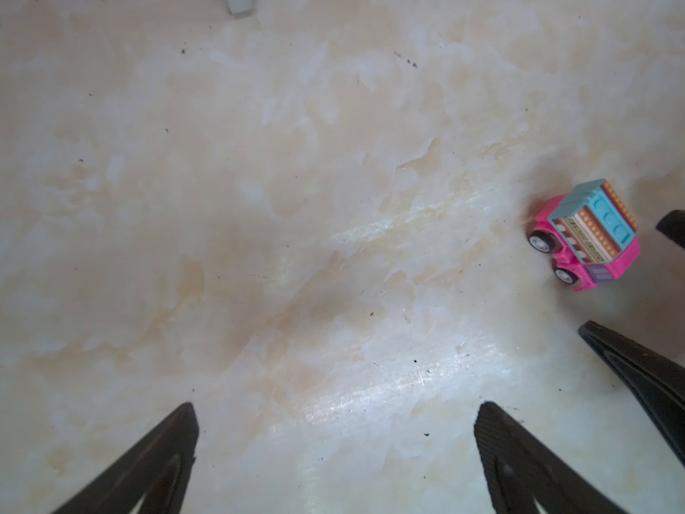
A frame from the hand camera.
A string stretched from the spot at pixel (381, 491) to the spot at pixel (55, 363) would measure 18.8 centimeters.
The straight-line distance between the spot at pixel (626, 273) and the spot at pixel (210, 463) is 25.9 centimeters.
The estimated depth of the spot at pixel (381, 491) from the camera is 16.8 centimeters.
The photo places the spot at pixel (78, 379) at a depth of 15.1 centimeters.
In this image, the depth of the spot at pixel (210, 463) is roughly 15.9 centimeters.
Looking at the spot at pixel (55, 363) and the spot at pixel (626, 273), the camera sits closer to the spot at pixel (55, 363).
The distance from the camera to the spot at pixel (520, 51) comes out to 15.9 centimeters.
